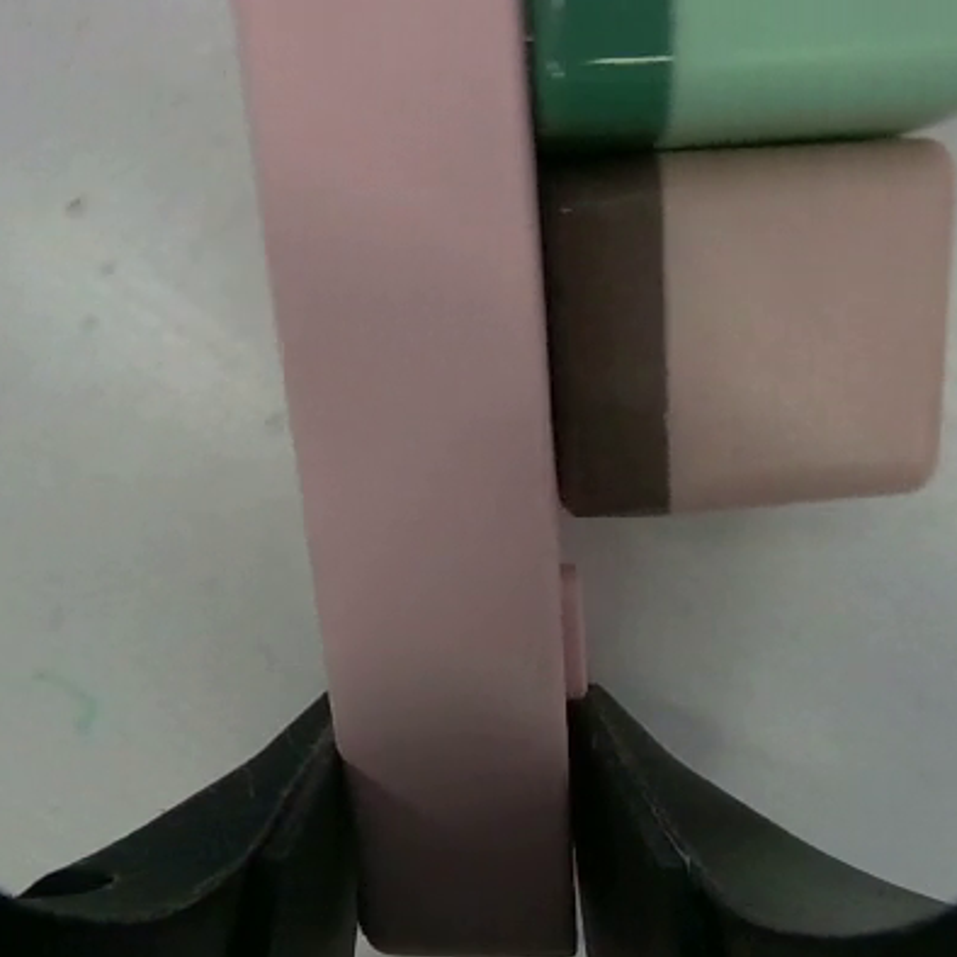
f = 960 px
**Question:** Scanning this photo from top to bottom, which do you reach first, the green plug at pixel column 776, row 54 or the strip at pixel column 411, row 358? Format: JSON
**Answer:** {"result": "the green plug"}

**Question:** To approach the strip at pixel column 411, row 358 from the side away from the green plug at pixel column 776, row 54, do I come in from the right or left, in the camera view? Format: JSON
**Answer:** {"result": "left"}

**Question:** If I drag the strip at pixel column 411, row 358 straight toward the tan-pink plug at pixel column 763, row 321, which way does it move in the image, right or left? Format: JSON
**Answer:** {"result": "right"}

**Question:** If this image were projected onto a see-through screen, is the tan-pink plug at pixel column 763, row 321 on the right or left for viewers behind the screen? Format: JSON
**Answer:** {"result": "left"}

